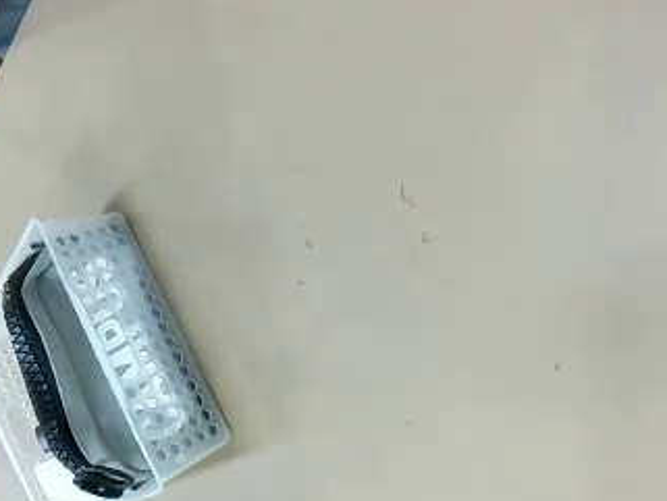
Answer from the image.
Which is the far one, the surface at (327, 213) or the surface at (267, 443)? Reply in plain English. The surface at (267, 443) is further away.
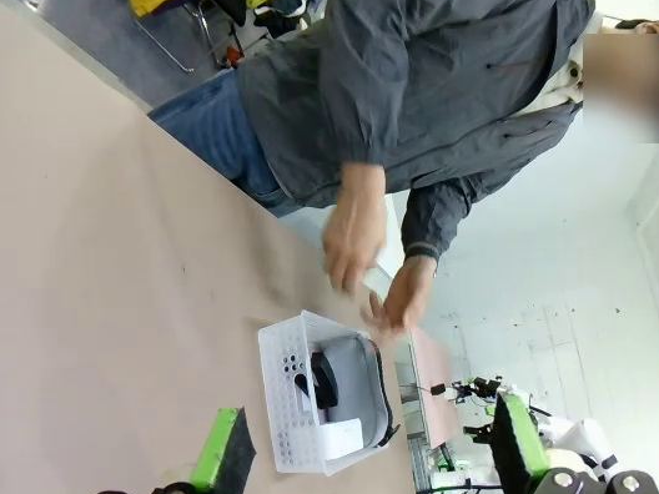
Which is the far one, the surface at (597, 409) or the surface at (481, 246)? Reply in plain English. The surface at (481, 246) is further away.
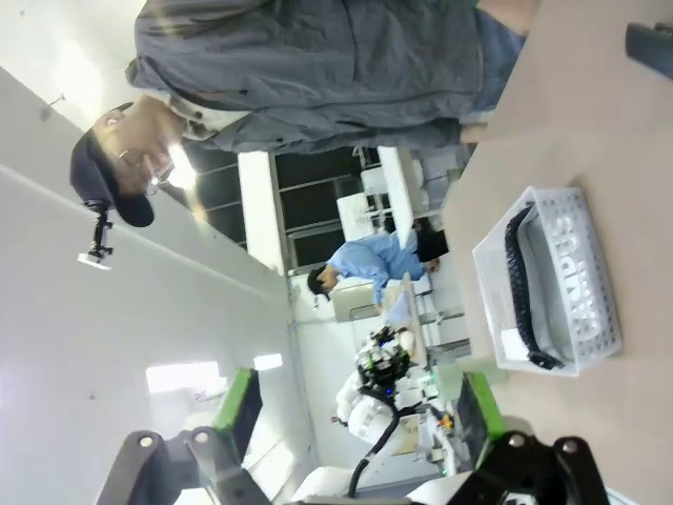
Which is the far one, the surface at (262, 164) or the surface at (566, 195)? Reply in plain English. The surface at (262, 164) is further away.
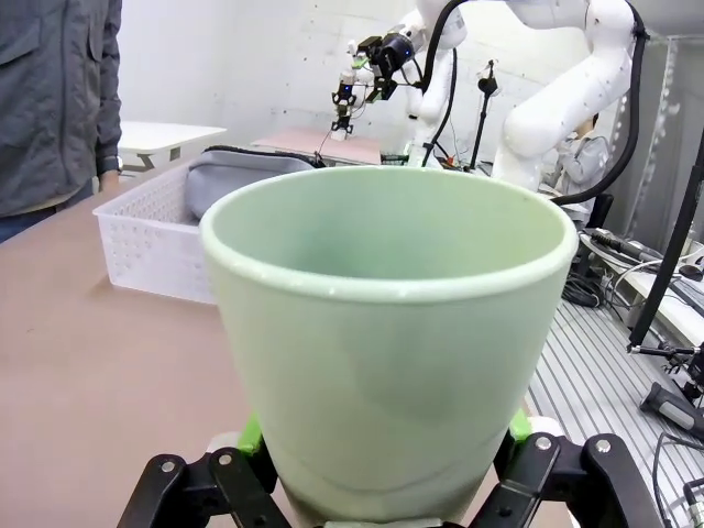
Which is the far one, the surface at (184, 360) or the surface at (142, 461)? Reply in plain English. The surface at (184, 360) is further away.
